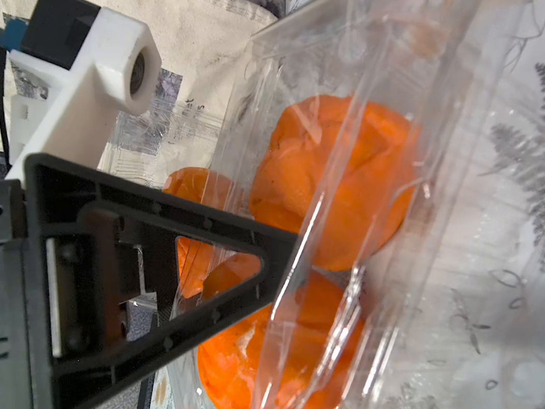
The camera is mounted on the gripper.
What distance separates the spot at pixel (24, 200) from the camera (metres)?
0.104
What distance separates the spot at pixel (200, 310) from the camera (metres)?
0.108
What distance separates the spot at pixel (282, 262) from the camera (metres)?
0.131
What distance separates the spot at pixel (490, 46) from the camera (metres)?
0.137
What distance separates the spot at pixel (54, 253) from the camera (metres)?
0.088
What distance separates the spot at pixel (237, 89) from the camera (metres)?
0.383
